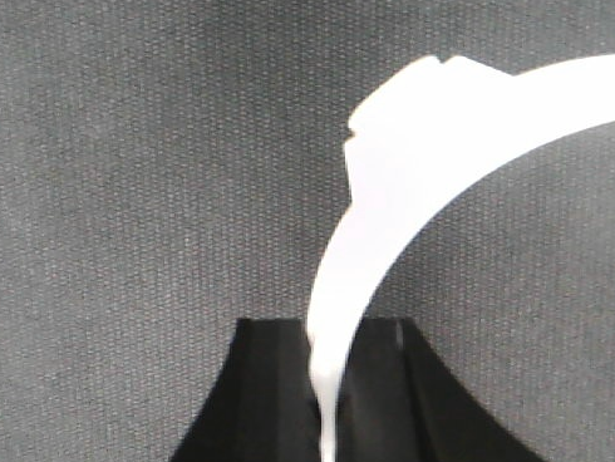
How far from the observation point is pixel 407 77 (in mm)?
138

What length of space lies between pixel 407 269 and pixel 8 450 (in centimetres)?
13.2

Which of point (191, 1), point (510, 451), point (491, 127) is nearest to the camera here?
point (510, 451)

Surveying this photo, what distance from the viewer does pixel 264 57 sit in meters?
0.171

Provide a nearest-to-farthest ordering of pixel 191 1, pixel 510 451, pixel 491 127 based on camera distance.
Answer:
pixel 510 451 → pixel 491 127 → pixel 191 1

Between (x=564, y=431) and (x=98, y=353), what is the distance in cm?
14.2

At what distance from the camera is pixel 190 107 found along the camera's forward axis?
17.4cm

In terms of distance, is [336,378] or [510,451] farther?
[336,378]

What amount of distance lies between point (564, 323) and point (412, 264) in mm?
48

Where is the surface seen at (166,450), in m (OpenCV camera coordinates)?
(-0.047, 0.073, 0.215)

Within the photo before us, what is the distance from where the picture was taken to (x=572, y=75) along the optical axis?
10.9 cm

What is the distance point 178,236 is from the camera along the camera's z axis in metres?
0.182

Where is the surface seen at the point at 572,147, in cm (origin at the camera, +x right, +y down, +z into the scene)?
(7.3, -2.3, 17.1)

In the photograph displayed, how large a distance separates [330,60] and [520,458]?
0.121 meters

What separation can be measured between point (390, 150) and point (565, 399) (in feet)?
0.414

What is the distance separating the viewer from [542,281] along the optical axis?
0.181 metres

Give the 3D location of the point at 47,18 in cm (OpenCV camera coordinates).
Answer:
(-7.0, -5.8, 16.9)

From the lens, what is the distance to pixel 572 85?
0.107 meters

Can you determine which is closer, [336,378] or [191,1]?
[336,378]

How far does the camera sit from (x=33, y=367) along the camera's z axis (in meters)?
0.190

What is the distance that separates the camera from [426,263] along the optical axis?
18.0 centimetres

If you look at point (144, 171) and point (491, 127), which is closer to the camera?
point (491, 127)

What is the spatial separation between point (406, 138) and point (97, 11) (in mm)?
109
